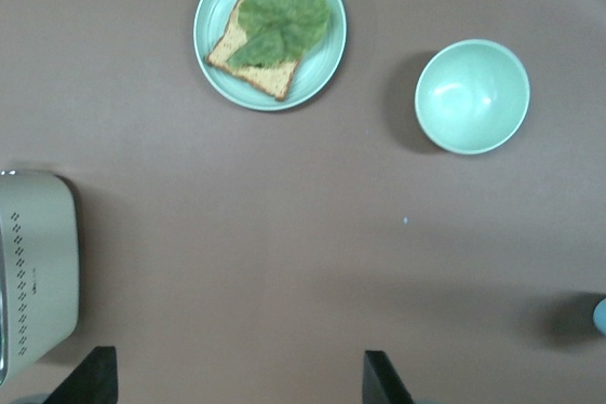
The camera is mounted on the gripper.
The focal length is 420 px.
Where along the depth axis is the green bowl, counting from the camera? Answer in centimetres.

54.1 centimetres

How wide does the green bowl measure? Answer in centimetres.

13.3 centimetres

